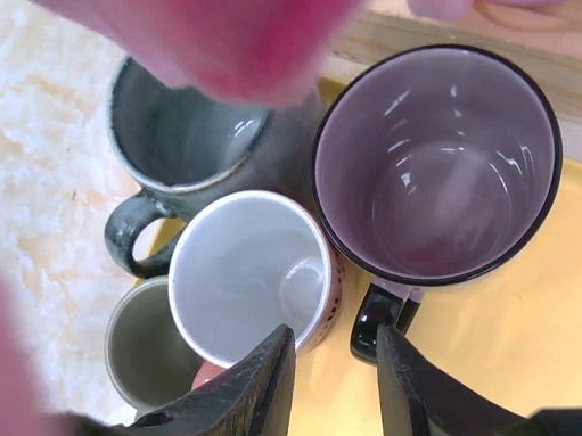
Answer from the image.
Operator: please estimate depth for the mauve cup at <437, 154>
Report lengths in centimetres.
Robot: 23.7 centimetres
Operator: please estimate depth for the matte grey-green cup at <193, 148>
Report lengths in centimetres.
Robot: 24.8 centimetres
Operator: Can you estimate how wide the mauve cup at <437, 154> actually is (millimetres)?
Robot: 89 millimetres
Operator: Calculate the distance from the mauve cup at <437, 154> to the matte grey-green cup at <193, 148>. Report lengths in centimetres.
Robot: 13.5 centimetres
